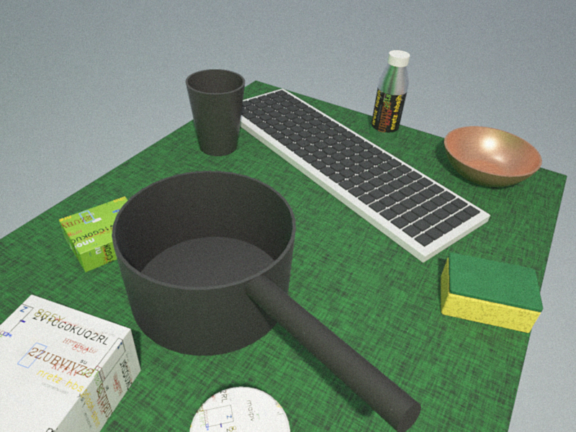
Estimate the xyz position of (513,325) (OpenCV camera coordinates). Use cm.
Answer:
(22.8, 11.1, 49.3)

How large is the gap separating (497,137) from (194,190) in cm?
47.9

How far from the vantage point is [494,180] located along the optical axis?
652mm

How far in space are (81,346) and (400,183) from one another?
0.44 metres

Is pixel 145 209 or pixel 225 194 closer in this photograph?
pixel 145 209

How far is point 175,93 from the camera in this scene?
7.815 ft

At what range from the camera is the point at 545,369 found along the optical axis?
1.28 meters

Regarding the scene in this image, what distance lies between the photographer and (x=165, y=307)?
41.5 centimetres

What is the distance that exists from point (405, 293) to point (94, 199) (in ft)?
1.32

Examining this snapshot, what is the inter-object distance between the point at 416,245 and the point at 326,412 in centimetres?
23.5

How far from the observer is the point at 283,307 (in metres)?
0.38

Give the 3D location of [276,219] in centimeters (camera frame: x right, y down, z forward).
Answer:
(-1.2, 0.4, 51.6)

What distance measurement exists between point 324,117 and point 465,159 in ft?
0.75

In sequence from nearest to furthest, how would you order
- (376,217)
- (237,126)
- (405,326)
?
1. (405,326)
2. (376,217)
3. (237,126)

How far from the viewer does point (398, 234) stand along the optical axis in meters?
0.58

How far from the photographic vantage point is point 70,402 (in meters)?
0.35

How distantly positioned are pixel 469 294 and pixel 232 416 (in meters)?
0.28

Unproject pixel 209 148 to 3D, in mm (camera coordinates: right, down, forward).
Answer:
(-115, -98, 710)

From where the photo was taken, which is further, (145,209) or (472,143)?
(472,143)

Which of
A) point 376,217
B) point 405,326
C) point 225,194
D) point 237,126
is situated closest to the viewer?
point 405,326

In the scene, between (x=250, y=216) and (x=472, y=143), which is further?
(x=472, y=143)

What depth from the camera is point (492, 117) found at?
237.3cm

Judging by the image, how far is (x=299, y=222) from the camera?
613 millimetres
